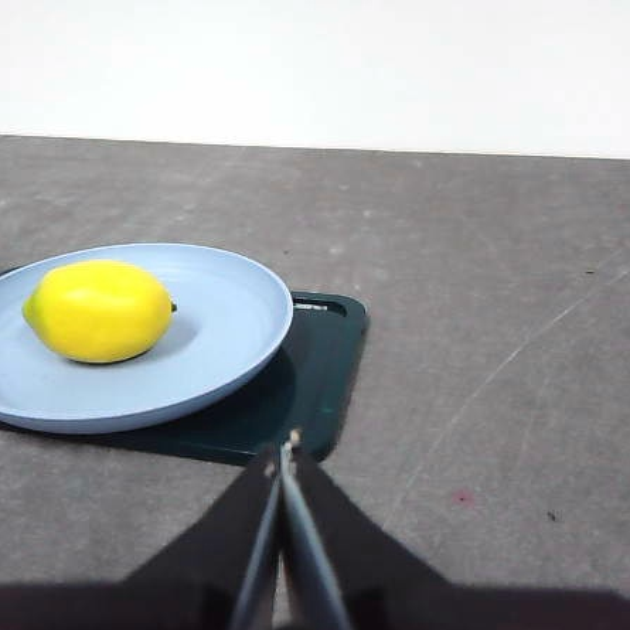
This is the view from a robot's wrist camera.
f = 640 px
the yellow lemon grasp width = 3 in
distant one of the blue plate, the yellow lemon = the blue plate
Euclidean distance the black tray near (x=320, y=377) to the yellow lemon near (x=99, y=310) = 5 in
